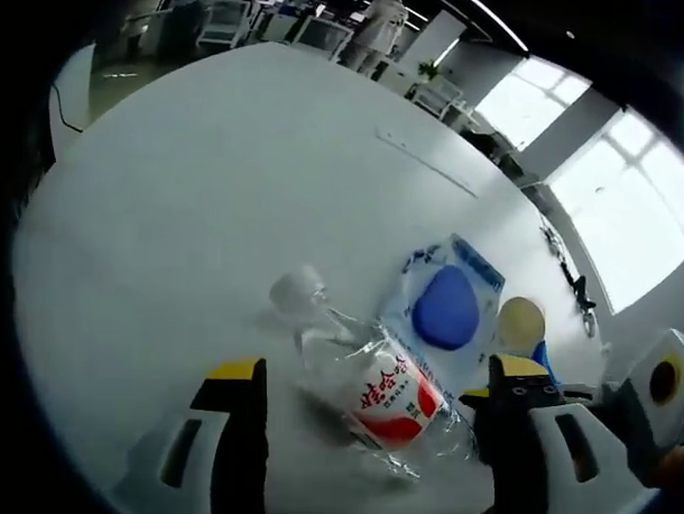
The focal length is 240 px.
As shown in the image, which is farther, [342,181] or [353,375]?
[342,181]

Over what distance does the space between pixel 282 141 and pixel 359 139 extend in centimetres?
14.7

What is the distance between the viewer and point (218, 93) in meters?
0.269

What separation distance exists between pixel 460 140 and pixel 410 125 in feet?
1.361

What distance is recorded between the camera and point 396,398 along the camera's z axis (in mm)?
101

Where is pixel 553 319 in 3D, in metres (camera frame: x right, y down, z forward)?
(0.501, 0.151, 0.386)

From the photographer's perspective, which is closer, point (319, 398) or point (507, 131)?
point (319, 398)

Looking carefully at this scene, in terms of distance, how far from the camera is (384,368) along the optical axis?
108 mm

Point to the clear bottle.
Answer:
[364, 376]

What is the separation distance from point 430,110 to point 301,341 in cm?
337.1

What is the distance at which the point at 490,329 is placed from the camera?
0.735 feet

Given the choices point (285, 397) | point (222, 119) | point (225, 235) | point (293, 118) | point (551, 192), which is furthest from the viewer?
point (551, 192)

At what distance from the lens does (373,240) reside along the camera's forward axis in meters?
0.237

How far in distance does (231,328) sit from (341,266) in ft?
0.341

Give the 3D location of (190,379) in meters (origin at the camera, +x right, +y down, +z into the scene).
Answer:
(-0.092, 0.070, 0.105)

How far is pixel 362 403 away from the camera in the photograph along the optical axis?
9.8 cm

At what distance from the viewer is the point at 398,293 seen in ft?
0.658

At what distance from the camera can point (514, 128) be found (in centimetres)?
238.5
